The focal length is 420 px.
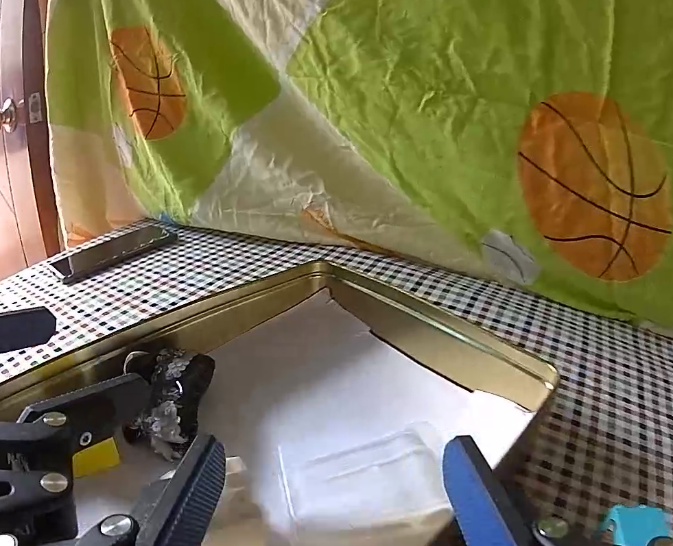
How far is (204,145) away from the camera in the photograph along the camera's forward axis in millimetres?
477

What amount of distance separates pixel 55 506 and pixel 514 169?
1.231ft

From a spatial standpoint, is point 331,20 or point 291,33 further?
point 291,33

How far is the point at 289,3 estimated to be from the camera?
360 millimetres

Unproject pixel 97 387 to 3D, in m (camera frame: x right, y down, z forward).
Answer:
(-0.084, 0.038, 0.127)

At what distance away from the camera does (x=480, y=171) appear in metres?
0.354

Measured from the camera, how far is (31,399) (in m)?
0.185

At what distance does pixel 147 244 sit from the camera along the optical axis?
0.476 metres

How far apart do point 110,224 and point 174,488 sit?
658 millimetres

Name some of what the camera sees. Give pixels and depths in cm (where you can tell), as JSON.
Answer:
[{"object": "clear plastic lid", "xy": [362, 478]}, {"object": "dark phone", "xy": [115, 259], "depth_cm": 44.1}, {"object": "small clear block", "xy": [235, 536]}, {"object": "checked table", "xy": [671, 396], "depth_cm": 25.3}]

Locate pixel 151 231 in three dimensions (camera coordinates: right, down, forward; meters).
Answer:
(-0.243, -0.060, 0.520)

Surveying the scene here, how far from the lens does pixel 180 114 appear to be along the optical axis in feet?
1.544

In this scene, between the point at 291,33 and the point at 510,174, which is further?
the point at 291,33

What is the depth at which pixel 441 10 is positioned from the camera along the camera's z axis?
0.309m

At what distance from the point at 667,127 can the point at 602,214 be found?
10.4 cm

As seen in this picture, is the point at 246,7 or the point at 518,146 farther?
the point at 246,7

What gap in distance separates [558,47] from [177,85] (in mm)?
413

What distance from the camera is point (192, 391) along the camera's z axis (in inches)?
8.31
